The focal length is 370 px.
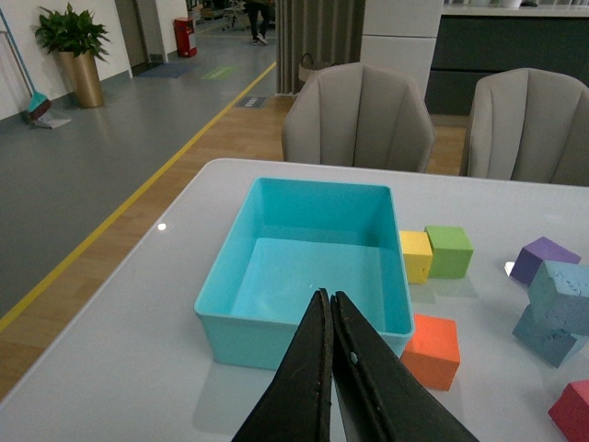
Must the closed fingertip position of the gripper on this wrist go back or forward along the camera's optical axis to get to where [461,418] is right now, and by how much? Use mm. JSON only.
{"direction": "forward", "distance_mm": 298}

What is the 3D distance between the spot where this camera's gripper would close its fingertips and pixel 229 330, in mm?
321

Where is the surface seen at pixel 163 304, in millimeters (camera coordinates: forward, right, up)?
(542, -193, -116)

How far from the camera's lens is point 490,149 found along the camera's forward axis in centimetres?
102.5

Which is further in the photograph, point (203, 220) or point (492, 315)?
point (203, 220)

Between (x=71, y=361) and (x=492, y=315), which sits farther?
(x=492, y=315)

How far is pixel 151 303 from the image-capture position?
0.543 meters

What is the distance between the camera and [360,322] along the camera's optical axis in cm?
8.4

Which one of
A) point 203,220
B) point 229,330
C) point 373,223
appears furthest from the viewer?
point 203,220

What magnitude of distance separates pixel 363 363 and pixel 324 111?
101.0 centimetres

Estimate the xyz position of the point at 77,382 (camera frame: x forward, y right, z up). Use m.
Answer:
(0.439, -0.261, -0.189)

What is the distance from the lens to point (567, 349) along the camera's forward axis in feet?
1.412

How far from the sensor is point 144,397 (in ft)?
1.387

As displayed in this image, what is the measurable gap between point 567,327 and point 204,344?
438 mm

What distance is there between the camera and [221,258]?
471 mm

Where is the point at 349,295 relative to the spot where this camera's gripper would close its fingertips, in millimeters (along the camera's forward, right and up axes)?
(446, 74, -81)

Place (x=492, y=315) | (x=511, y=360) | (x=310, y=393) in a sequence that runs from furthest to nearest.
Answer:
1. (x=492, y=315)
2. (x=511, y=360)
3. (x=310, y=393)

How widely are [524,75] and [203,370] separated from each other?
1117 millimetres

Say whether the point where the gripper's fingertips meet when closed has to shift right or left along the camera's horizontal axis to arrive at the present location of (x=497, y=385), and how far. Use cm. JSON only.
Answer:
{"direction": "right", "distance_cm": 23.3}

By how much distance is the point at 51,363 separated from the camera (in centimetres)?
46.0

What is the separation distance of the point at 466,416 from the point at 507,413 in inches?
1.87

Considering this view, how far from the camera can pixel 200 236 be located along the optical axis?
685mm

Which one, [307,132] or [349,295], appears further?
[307,132]

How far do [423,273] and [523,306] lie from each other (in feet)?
0.487

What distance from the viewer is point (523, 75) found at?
3.330ft

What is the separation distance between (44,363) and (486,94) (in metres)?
1.149

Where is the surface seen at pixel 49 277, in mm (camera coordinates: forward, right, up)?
(1626, -1093, -230)
